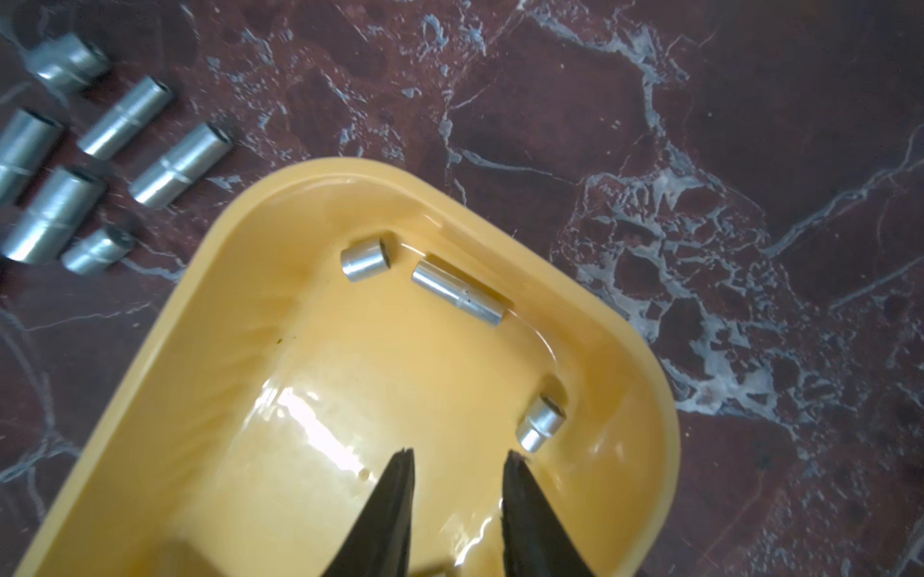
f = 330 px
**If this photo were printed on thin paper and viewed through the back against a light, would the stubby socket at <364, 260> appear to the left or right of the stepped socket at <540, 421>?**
right

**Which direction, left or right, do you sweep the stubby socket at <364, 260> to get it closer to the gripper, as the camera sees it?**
right

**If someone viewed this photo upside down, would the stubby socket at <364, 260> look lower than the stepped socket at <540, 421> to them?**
yes

